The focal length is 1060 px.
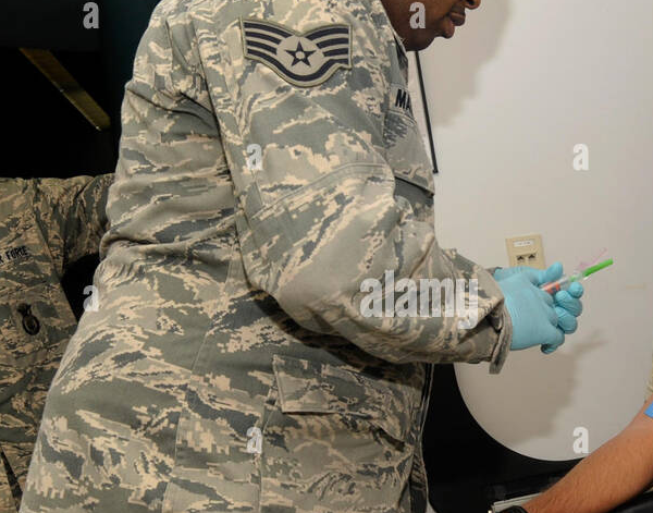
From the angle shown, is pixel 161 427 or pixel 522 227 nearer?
pixel 161 427

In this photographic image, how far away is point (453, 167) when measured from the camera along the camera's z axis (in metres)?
2.22

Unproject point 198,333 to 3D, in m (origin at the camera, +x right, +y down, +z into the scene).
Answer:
(-0.12, 0.08, 1.05)

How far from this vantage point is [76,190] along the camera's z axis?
8.30ft

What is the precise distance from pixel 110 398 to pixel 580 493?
691 millimetres

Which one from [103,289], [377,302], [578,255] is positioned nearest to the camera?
[377,302]

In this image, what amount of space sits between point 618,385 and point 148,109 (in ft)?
4.53

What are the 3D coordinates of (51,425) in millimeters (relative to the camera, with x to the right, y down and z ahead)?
(-275, 171, 1084)

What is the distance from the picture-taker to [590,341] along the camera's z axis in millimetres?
2184

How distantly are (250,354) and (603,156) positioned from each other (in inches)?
54.1

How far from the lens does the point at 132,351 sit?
1.05 metres

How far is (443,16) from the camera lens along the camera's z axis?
1.29 m

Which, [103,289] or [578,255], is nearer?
[103,289]

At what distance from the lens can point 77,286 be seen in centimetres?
333

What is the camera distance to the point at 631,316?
86.1 inches

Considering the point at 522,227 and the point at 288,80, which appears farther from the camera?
the point at 522,227

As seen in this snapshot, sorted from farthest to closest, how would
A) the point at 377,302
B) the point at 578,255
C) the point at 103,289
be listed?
the point at 578,255 > the point at 103,289 > the point at 377,302

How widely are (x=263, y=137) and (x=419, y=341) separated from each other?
23cm

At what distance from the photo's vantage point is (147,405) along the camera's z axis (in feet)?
3.39

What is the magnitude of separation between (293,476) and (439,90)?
1.37 m

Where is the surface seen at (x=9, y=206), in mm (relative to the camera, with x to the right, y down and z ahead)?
(-714, -109, 2495)

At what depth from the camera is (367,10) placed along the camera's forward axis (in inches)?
42.7

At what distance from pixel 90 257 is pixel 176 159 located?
1983 millimetres
